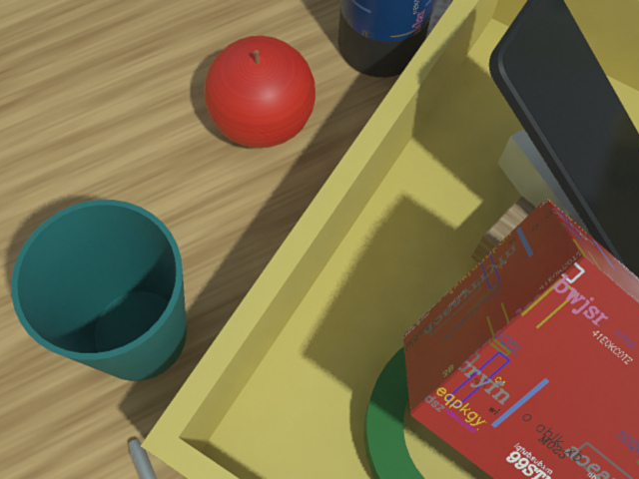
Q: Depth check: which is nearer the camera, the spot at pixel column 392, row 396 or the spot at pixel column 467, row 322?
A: The spot at pixel column 467, row 322.
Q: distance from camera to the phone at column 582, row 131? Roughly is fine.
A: 401 mm.
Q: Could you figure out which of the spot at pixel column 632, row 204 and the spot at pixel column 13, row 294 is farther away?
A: The spot at pixel column 632, row 204.
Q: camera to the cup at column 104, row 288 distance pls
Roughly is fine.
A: 454 mm.
